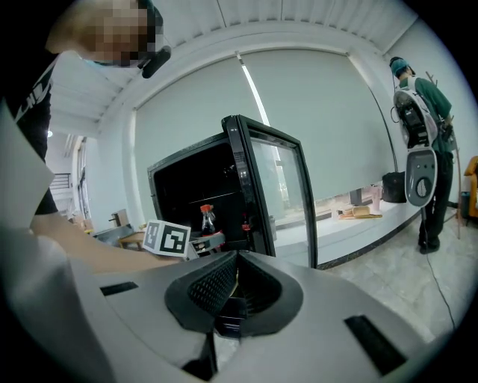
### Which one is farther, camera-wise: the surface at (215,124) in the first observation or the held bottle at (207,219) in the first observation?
the surface at (215,124) in the first observation

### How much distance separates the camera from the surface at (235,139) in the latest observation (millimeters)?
about 235 millimetres

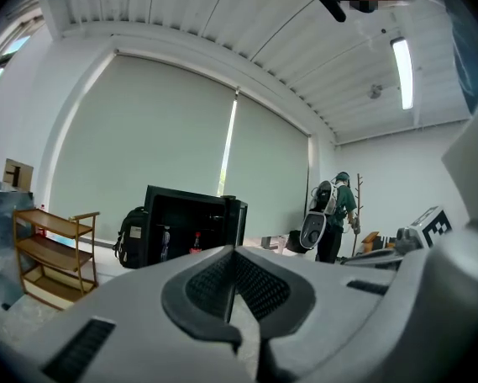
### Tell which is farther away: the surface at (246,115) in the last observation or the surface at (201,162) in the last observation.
the surface at (246,115) in the last observation

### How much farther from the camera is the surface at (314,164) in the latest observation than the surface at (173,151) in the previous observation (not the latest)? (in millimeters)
1210 millimetres

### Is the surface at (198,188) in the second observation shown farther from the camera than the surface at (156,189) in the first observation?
yes

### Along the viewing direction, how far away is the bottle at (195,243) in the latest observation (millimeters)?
about 759 millimetres

